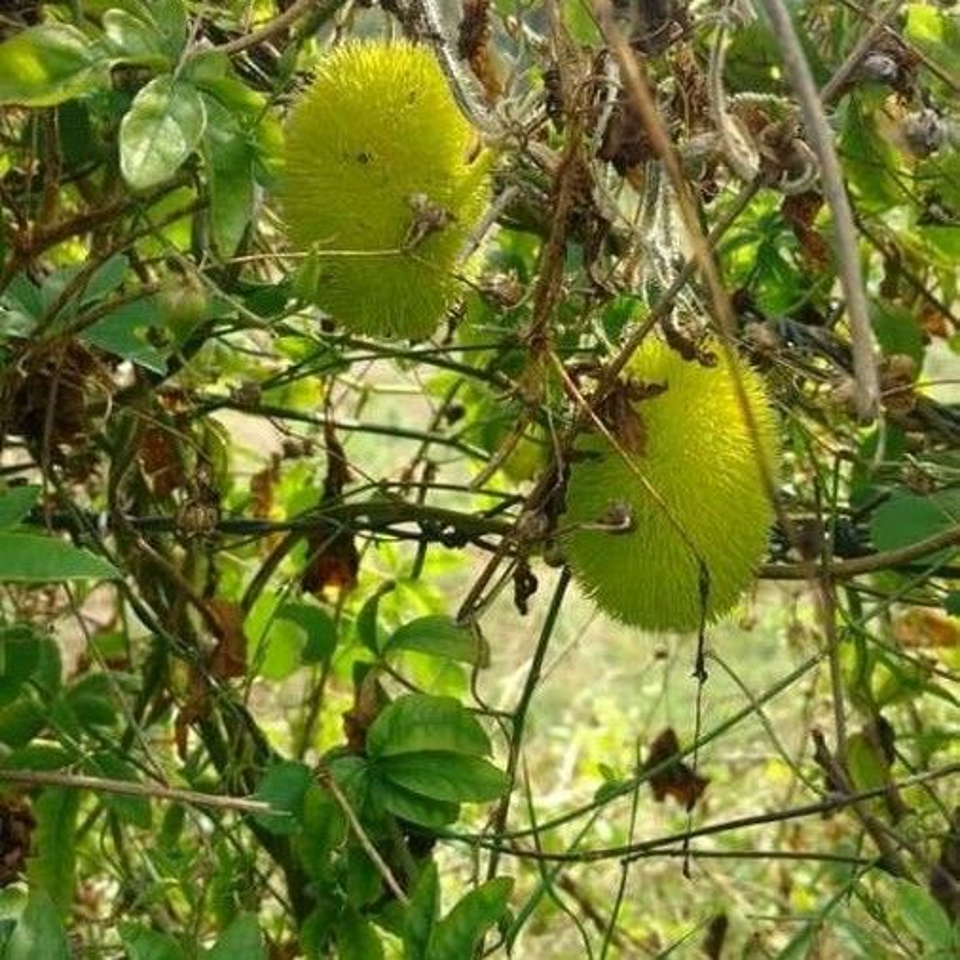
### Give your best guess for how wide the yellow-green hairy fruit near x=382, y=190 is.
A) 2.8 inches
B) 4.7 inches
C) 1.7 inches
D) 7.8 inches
C

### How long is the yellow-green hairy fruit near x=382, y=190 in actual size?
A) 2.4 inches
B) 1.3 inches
A

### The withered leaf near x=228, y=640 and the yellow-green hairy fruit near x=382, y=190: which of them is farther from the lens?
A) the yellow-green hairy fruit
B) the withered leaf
B

